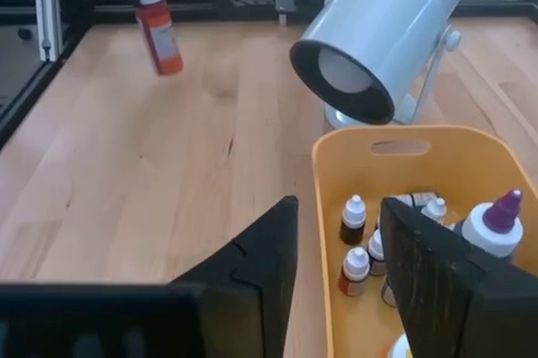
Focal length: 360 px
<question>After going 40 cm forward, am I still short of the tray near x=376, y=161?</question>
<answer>Nope</answer>
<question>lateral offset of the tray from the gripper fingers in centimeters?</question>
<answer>Right 4.0 cm</answer>
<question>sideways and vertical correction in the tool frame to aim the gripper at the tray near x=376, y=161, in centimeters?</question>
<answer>Right 4.0 cm, down 4.3 cm</answer>
